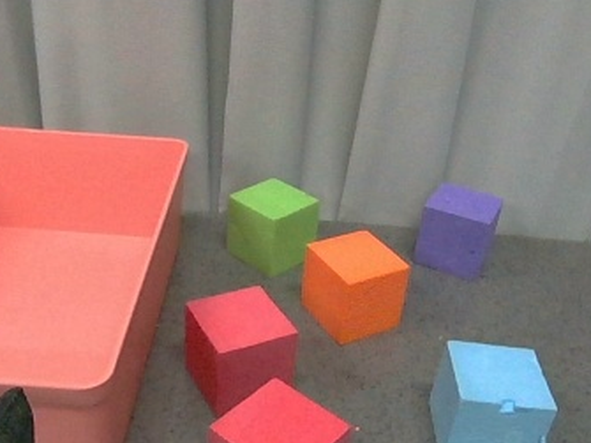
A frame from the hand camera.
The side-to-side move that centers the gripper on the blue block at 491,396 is 135 millimetres to the right.
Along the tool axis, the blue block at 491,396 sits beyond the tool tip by 263 millimetres.
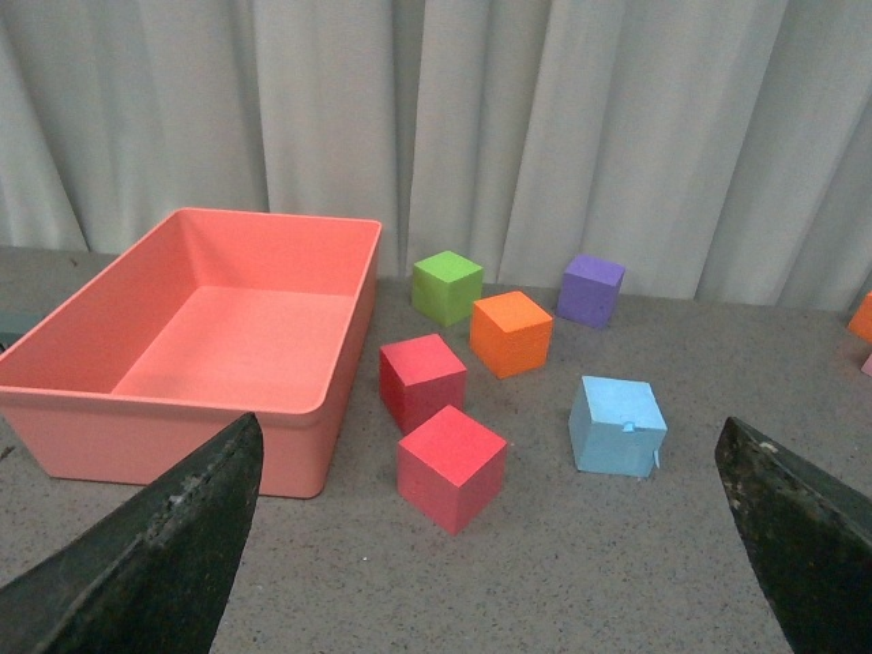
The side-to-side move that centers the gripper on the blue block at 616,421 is 134 millimetres to the right.
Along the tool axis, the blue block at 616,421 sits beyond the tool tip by 259 millimetres.
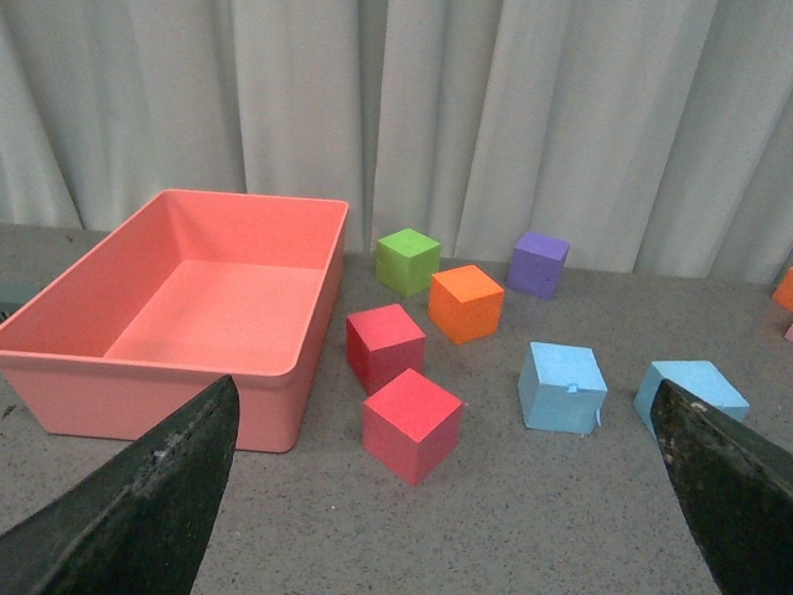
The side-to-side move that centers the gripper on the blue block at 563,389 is 137 millimetres to the right.
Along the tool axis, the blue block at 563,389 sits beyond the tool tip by 258 millimetres.
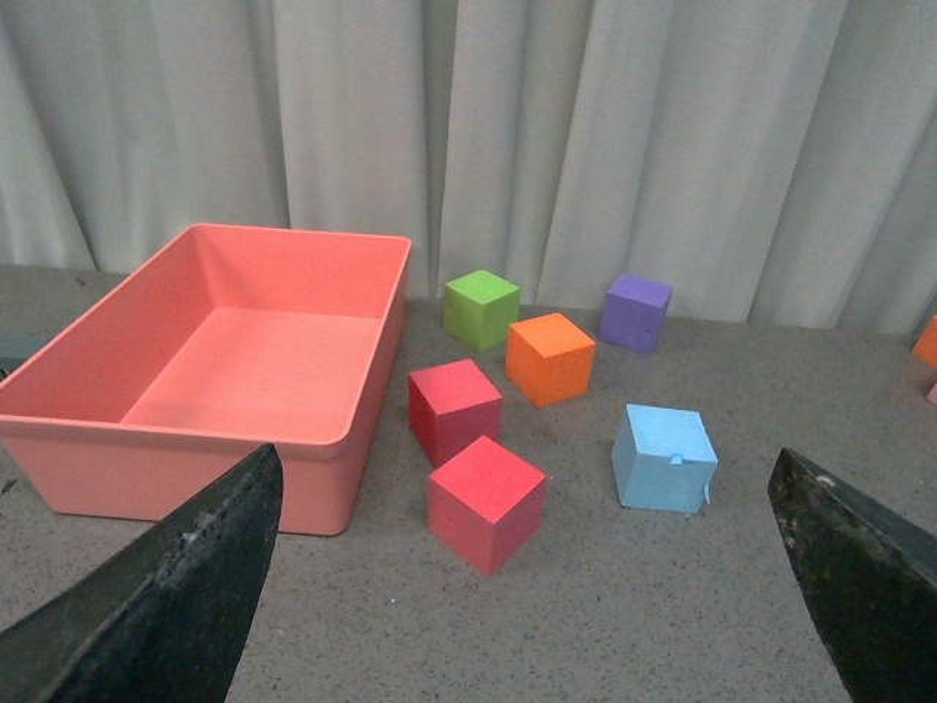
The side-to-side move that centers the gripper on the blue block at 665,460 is 136 millimetres to the right.
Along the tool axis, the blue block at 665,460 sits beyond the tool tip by 257 millimetres.
